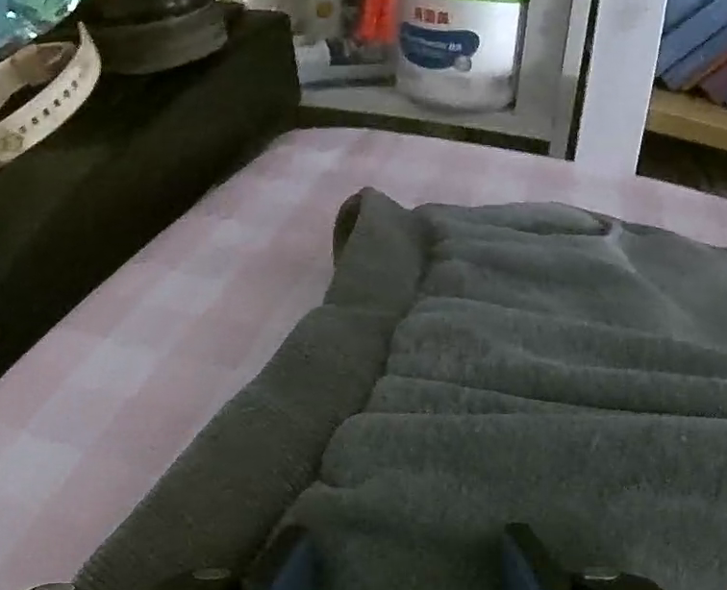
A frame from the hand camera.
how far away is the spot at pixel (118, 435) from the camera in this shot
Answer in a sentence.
Looking through the camera, the spot at pixel (118, 435) is about 203mm away.
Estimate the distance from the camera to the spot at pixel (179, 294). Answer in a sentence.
The spot at pixel (179, 294) has a depth from the camera of 272mm.
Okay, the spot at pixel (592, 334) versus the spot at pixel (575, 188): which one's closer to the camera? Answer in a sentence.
The spot at pixel (592, 334) and the spot at pixel (575, 188) differ in depth, and the closer of them is the spot at pixel (592, 334).
